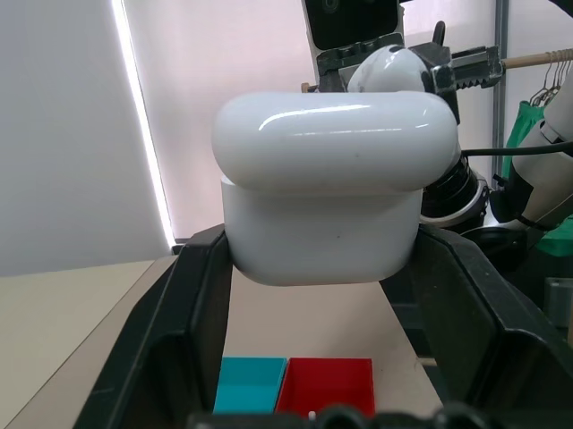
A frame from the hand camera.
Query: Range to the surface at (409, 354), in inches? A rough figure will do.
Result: 14 in
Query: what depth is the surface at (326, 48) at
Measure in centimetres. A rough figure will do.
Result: 17 cm
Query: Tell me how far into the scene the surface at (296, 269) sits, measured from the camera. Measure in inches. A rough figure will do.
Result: 4 in
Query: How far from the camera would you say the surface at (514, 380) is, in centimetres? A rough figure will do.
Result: 6 cm
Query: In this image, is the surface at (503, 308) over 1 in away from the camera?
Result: yes
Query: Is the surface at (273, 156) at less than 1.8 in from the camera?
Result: no
